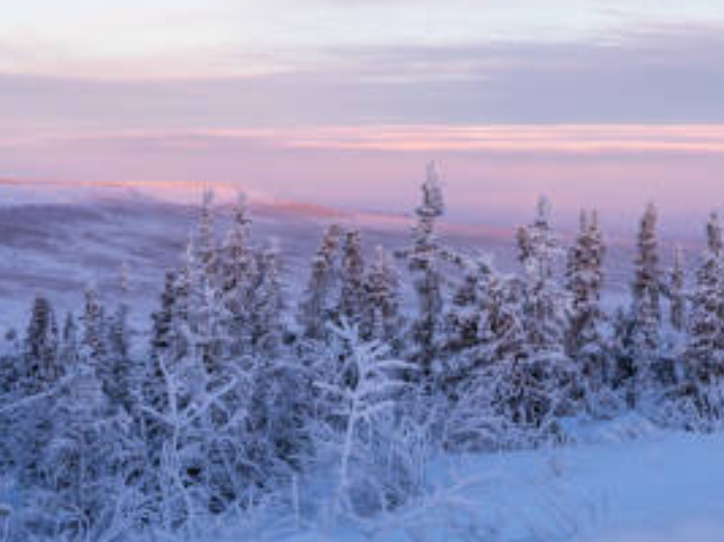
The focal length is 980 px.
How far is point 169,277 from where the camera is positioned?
34.7m

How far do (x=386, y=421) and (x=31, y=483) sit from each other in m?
20.7

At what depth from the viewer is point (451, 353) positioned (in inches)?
1385

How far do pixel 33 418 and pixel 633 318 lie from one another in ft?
92.3

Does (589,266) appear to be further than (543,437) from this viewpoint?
Yes

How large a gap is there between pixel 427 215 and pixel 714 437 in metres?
21.2

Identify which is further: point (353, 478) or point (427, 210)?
point (427, 210)

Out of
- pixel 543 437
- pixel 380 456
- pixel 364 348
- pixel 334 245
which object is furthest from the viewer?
pixel 334 245

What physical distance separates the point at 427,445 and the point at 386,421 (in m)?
1.34

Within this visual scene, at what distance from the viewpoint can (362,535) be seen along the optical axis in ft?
34.8

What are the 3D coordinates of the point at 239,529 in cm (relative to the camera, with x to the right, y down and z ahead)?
(-121, 262, 1050)

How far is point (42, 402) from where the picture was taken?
1265 inches

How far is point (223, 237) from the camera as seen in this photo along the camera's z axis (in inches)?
1459

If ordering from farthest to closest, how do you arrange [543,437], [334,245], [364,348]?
[334,245]
[543,437]
[364,348]

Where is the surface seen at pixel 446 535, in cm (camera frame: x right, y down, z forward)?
(81, 246, 940)

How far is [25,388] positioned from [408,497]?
1087 inches

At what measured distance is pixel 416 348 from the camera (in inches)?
1442

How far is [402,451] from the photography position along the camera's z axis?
12.3m

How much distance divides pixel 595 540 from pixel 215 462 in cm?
2409

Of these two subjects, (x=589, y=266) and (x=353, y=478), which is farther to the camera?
(x=589, y=266)

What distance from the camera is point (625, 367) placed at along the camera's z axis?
46.7 m

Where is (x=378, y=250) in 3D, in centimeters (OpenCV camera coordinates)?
(76, -87, 4172)

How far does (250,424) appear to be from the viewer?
102 feet
